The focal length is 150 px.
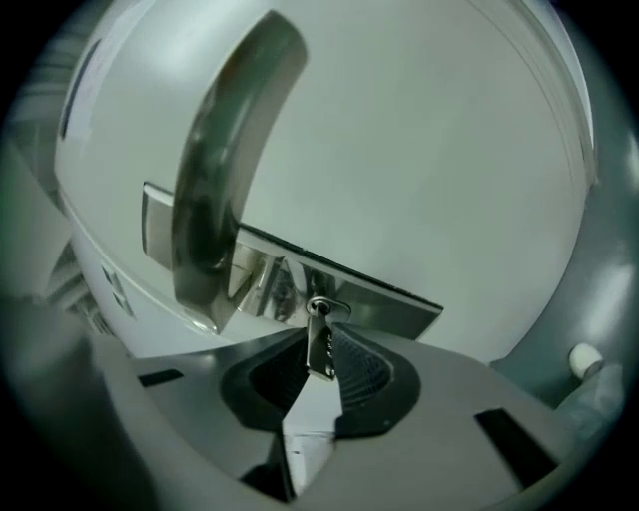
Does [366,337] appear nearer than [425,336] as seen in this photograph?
Yes

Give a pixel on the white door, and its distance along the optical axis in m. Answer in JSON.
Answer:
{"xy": [420, 150], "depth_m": 0.084}

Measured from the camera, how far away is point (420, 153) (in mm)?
85

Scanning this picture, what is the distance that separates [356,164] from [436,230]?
3.31 inches

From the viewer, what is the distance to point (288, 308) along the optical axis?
0.402 feet

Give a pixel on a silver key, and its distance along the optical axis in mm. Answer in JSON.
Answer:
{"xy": [320, 343], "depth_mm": 103}

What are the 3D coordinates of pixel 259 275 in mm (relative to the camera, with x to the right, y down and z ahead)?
(-45, 18, 107)

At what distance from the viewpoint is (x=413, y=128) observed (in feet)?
0.257

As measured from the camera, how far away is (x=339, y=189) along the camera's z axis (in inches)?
3.83

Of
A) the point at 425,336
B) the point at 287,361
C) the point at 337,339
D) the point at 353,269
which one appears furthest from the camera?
the point at 425,336

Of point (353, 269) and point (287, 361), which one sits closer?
point (287, 361)

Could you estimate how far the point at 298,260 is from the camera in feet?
0.351

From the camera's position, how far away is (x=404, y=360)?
5.4cm

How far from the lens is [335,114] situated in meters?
0.078

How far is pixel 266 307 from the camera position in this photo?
12.1 cm

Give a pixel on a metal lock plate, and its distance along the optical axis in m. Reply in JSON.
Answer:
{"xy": [384, 292], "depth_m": 0.123}

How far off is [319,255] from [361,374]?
8.5 centimetres

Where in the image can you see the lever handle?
(216, 169)

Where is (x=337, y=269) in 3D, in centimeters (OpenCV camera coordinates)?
(1.4, 1.4, 11.7)

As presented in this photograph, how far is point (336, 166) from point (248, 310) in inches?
5.25

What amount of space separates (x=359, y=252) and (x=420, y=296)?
3.37 inches
